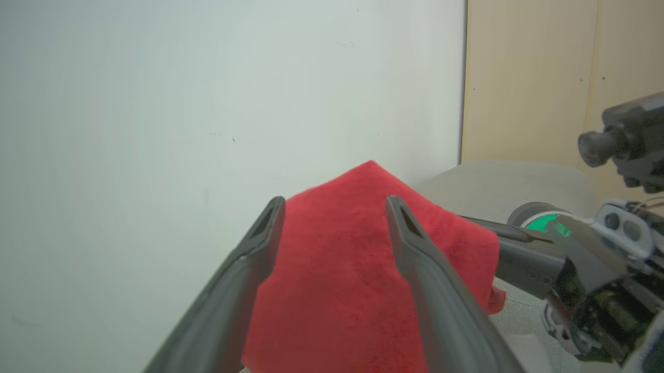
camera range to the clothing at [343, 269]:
13.8 cm
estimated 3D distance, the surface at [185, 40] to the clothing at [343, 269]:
53.7 cm
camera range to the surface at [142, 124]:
44.0 cm
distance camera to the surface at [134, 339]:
45.7 cm
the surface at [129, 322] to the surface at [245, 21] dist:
64.0 cm
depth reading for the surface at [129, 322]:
45.0 cm
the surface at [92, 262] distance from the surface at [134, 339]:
16.9 cm
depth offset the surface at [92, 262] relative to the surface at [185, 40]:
-6.6 cm
